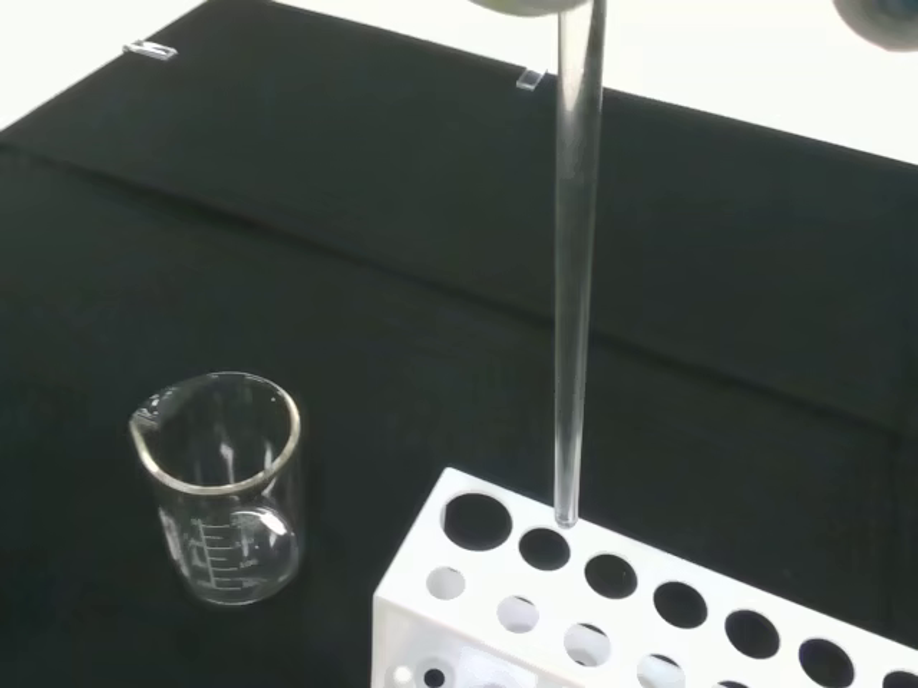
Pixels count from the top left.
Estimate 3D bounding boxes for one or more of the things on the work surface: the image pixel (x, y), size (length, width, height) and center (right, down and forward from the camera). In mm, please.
1. clear glass beaker: [220, 452], [68, 66, 97], [-107, 71, 414] mm

